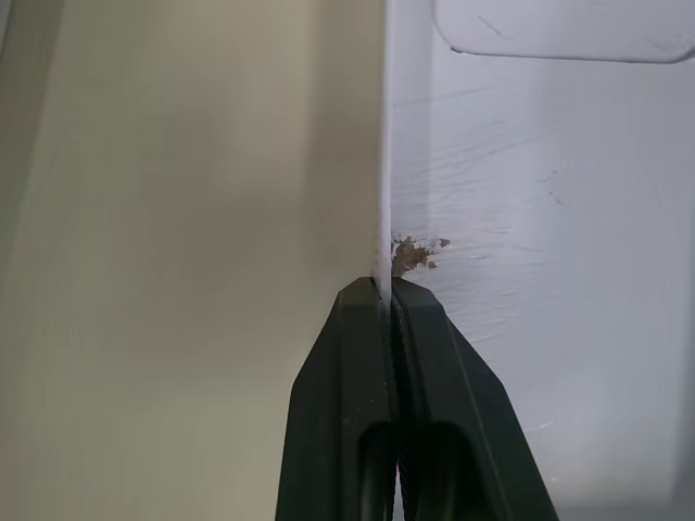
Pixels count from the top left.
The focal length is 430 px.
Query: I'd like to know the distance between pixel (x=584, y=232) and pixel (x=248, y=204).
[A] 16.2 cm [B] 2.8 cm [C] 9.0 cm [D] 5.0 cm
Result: [C]
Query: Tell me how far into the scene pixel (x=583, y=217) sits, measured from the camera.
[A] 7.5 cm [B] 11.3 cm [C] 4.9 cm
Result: [B]
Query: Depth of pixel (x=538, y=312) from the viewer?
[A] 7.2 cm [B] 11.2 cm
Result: [B]
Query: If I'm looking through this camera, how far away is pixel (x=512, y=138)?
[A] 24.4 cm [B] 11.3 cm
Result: [B]
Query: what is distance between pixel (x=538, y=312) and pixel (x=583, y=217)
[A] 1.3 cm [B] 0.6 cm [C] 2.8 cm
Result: [C]
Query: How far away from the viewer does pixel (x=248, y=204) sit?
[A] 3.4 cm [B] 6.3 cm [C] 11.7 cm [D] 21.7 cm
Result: [C]
